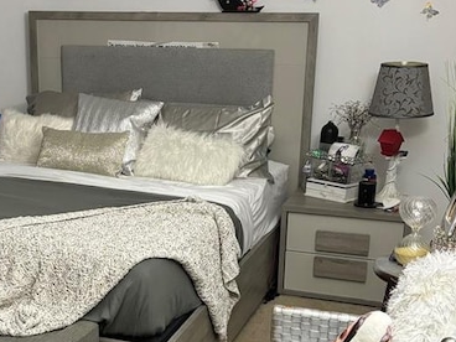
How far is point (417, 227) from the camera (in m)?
2.842
